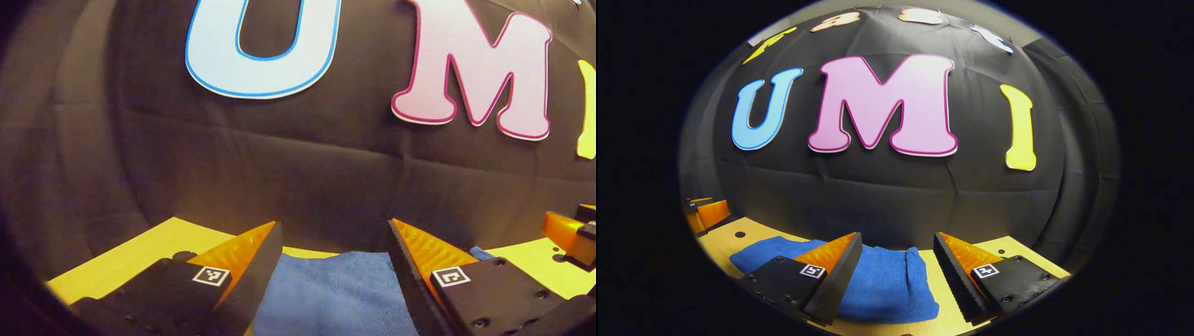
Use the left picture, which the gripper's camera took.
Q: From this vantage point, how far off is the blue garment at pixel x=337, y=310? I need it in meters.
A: 0.320 meters.
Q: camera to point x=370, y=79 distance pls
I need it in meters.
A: 0.321 meters.
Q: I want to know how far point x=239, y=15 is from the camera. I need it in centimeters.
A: 32.7 centimeters.
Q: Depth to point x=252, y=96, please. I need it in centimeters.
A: 36.7 centimeters.
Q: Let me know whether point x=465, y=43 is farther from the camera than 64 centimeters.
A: No.
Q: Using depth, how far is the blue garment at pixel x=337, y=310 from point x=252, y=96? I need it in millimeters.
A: 436 millimeters.
